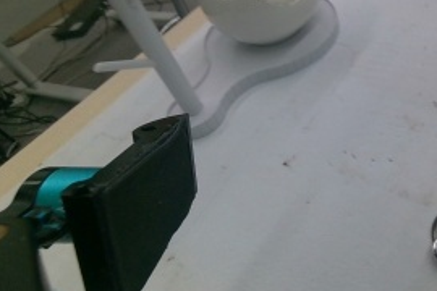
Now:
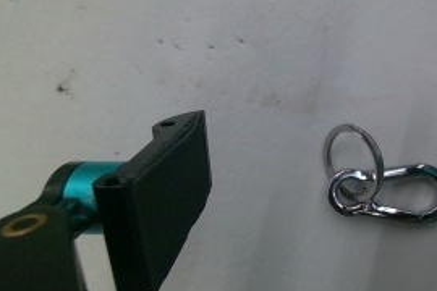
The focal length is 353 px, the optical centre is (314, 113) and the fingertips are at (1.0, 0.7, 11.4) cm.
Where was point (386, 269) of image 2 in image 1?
out of view
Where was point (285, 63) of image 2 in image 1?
[415, 176]
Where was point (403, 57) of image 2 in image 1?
out of view
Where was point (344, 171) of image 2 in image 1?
out of view
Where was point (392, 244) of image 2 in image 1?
out of view
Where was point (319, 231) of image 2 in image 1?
[423, 275]
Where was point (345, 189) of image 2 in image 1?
out of view
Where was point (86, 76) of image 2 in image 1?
[300, 160]
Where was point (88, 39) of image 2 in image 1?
[305, 143]
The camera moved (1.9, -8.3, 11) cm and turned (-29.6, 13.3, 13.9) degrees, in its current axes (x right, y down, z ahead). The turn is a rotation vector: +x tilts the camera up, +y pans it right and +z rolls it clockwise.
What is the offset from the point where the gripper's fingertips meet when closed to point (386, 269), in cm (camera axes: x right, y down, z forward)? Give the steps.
Match in image 1: out of view, so can't triangulate
Depth ≈ 13.7 cm
Right of the camera = (x - centre x) * depth / focal length = (386 - 314) * 13.7 / 353 = 2.8 cm
Down from the camera = (y - centre y) * depth / focal length = (269 - 113) * 13.7 / 353 = 6.1 cm
From the fingertips = (right, down, depth) - fingertips = (2.8, 6.1, 13.7) - (1.0, 0.7, 11.4) = (1.8, 5.4, 2.3) cm
Is that point where the fingertips would close? no
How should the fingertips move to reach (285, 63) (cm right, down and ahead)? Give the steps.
Match in image 1: (415, 176)
Lens distortion: small
With the camera's turn undone = (415, 176) rotated by (29.6, -13.3, -13.9) degrees = (322, -27)
Disparity in y = -27 - 63 = -90 px
Pixels from centre = -27 - 113 = -140 px
Depth = (focal length * move down - pixels from centre * move ahead) / disparity = (353 * (-8.3) - (-140) * 11) / (-90) = (-2929.9 - (-1540)) / (-90) = -1389.9 / (-90) = 15.4 cm
Right of the camera = (x - centre x) * depth / focal length = (285 - 314) * 15.4 / 353 = -1.3 cm
Down from the camera = (y - centre y) * depth / focal length = (63 - 113) * 15.4 / 353 = -2.2 cm
From the fingertips = (right, down, depth) - fingertips = (-1.3, -2.2, 15.4) - (1.0, 0.7, 11.4) = (-2.3, -2.9, 4.0) cm
Is that point where the fingertips would close? no
